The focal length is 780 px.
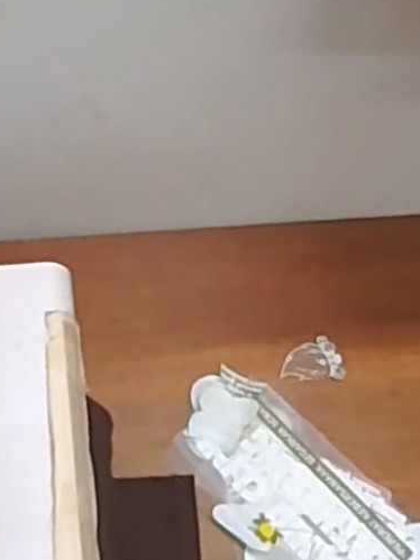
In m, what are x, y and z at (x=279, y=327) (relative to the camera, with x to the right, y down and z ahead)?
(0.092, 0.063, 1.041)

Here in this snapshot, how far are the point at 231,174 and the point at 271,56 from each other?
18.7 centimetres

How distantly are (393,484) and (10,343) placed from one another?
0.468 meters

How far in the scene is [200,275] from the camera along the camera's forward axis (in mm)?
1095

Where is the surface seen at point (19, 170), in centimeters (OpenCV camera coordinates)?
(-25.6, -14.8, 104.2)

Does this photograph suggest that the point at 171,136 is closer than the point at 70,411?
No

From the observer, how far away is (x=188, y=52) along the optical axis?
0.964 metres

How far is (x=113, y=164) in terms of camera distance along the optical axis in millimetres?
1051

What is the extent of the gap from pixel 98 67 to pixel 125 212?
241mm

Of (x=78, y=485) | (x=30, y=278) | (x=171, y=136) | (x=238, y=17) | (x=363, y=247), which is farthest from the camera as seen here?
(x=363, y=247)

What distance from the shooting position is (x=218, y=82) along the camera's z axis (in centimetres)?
101.5

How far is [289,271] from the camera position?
1.119 m

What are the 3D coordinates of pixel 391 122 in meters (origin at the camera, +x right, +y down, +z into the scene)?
(0.263, -0.228, 1.123)

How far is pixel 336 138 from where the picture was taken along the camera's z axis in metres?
1.126

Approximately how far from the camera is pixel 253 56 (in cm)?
99.9

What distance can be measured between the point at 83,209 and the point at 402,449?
53.2 centimetres

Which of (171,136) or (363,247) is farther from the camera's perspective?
(363,247)

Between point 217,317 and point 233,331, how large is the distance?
0.031 m

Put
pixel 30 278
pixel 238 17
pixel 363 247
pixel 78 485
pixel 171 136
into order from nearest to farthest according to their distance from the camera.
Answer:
1. pixel 78 485
2. pixel 30 278
3. pixel 238 17
4. pixel 171 136
5. pixel 363 247

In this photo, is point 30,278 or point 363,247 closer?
point 30,278

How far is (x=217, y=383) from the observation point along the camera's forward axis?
956 millimetres

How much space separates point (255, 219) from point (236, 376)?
30.5 centimetres

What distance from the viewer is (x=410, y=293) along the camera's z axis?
3.595ft
